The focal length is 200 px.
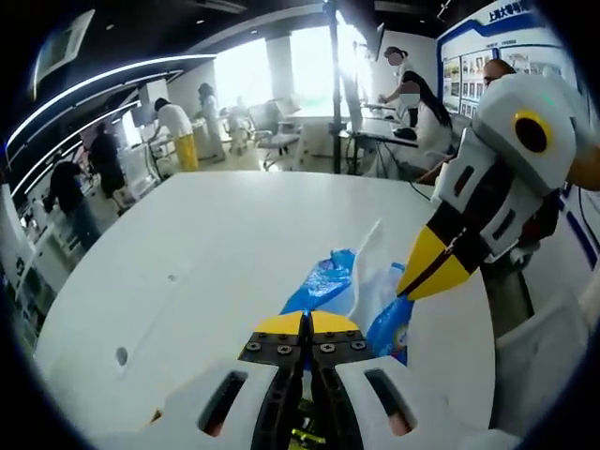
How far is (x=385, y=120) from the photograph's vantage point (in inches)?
57.91

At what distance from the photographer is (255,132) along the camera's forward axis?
7.603ft

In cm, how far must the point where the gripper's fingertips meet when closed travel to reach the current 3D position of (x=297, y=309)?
1.1

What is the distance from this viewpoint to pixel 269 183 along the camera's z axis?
1.967 feet

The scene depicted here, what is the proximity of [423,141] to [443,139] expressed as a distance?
0.186 m

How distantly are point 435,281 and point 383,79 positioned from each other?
3640mm

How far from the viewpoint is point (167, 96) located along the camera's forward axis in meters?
3.785

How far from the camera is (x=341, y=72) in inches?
23.84

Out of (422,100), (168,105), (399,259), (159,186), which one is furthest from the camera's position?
(168,105)

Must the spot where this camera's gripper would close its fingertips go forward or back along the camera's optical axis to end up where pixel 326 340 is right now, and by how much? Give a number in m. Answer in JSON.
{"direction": "back", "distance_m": 0.053}

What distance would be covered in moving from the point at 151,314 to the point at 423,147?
174.8cm

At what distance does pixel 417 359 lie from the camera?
7.34 inches

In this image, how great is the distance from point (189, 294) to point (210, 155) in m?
3.834

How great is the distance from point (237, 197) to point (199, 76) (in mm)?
5556

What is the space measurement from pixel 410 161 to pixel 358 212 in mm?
1312

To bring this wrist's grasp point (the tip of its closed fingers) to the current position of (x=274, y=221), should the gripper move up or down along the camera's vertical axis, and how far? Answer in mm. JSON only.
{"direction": "up", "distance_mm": 54}

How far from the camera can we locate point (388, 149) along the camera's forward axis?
150.0 centimetres

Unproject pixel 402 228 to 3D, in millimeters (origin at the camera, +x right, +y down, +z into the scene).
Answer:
(205, 11, 390)

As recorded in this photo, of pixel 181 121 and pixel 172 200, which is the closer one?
pixel 172 200

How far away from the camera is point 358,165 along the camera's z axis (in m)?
2.115

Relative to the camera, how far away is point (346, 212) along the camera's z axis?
45.1 centimetres

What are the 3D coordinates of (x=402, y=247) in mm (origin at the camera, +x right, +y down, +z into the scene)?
(184, 47, 349)

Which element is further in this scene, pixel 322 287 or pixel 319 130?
pixel 319 130

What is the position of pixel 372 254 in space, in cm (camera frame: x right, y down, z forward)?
(4.8, 2.3, 13.8)

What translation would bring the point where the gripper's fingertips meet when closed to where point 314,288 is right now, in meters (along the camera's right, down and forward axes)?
(0.008, -0.004, 0.013)

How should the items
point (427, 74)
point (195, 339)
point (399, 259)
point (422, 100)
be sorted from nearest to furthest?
1. point (195, 339)
2. point (399, 259)
3. point (422, 100)
4. point (427, 74)
